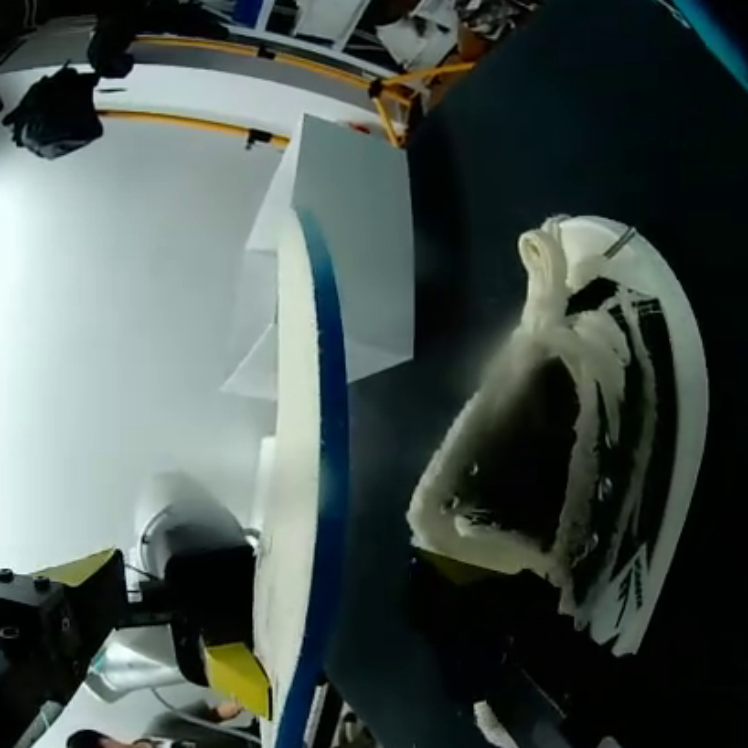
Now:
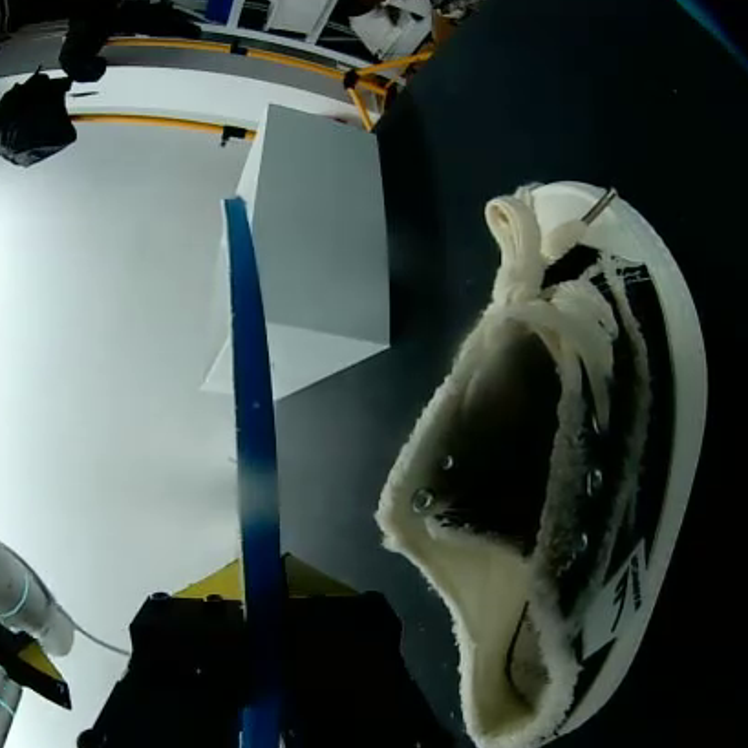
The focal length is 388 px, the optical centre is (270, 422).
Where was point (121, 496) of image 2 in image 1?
[132, 491]
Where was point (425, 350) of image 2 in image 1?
[447, 364]
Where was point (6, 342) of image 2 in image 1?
[24, 333]
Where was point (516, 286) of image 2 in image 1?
[543, 313]
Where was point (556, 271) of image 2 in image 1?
[579, 300]
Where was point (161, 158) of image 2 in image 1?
[186, 157]
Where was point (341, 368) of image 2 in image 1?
[362, 376]
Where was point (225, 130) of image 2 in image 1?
[251, 134]
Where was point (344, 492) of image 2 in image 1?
[361, 497]
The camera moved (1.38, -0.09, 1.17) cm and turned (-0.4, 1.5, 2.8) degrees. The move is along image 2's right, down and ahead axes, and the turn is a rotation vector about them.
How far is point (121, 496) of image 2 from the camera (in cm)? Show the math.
Same point in image 1: (132, 491)
Lens distortion: too large to triangulate
Depth by eye ≈ 142.0 cm
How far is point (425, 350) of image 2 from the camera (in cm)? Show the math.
Same point in image 1: (447, 364)
Lens distortion: too large to triangulate
Depth by eye ≈ 28.9 cm
